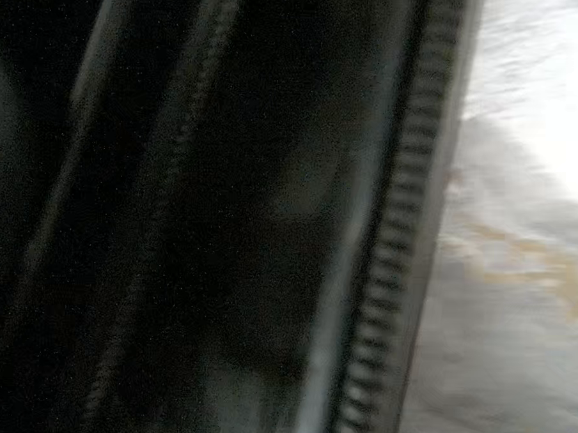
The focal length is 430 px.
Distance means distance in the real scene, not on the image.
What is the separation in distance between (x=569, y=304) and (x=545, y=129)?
0.050 meters

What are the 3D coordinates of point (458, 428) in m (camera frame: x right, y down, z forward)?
(0.050, 0.059, 0.125)

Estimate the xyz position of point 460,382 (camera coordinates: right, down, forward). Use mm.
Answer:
(51, 47, 128)

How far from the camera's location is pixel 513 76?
0.479ft

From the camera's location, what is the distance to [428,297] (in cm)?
13.7

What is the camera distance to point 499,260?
13.3cm

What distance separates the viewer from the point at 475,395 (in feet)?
0.413

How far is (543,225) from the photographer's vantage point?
13.1 centimetres

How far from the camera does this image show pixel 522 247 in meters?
0.132

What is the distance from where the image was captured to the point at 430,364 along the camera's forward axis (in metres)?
0.132

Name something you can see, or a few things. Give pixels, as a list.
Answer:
- zipper track (397, 207)

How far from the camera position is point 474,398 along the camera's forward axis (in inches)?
4.95
